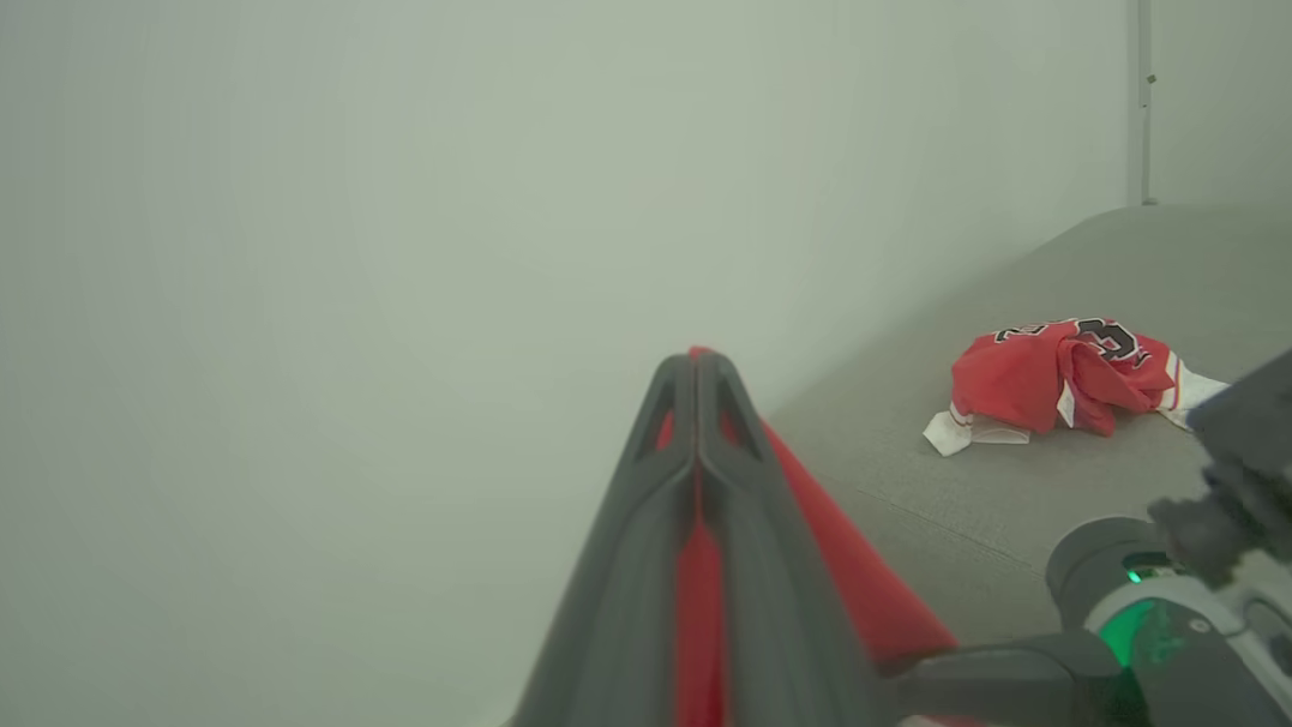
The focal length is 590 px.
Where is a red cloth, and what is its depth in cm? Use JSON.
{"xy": [1044, 372], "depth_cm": 50.5}
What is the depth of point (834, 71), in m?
0.90
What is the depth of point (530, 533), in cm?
72.9
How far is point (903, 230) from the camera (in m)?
1.09
